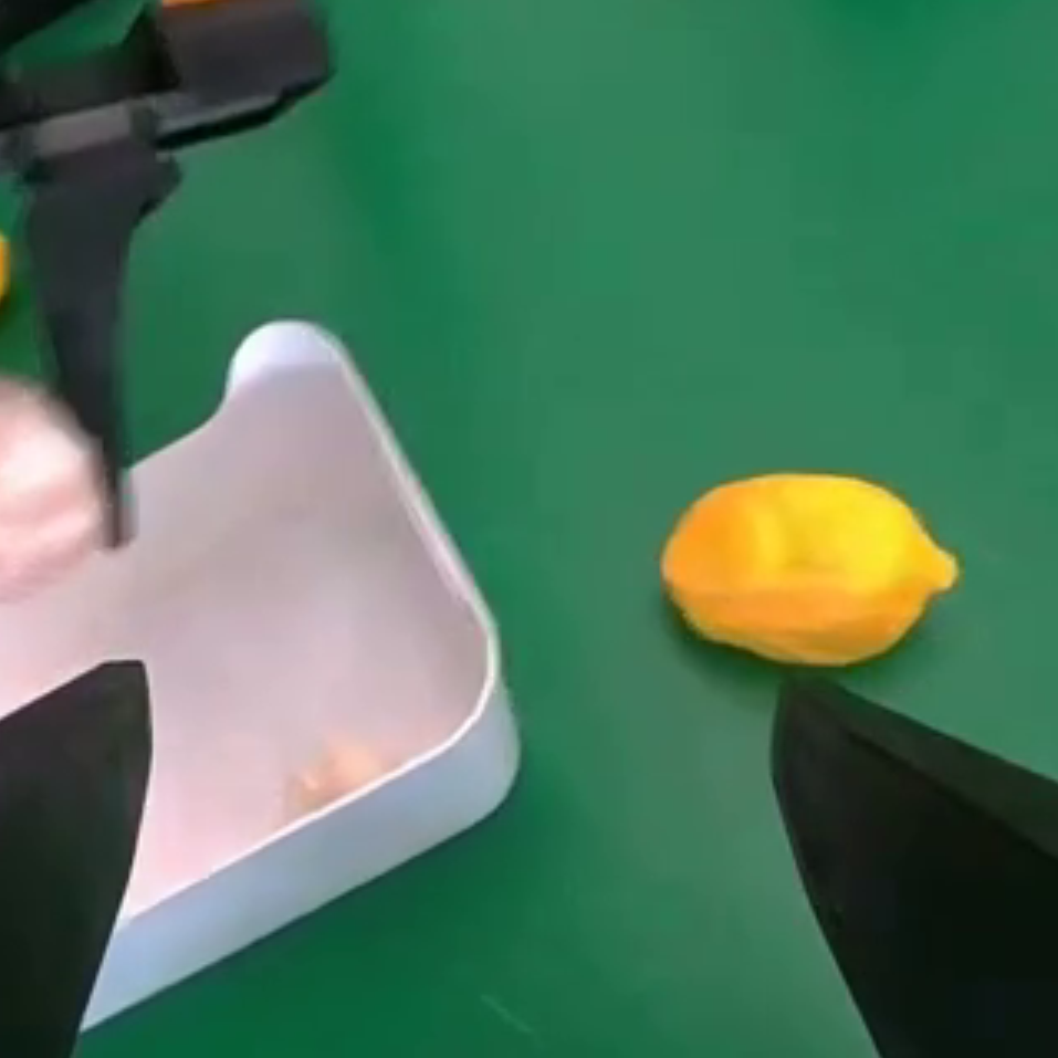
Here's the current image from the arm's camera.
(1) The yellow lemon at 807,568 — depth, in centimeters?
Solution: About 26.4 cm.
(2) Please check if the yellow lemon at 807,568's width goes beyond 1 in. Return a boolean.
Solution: True
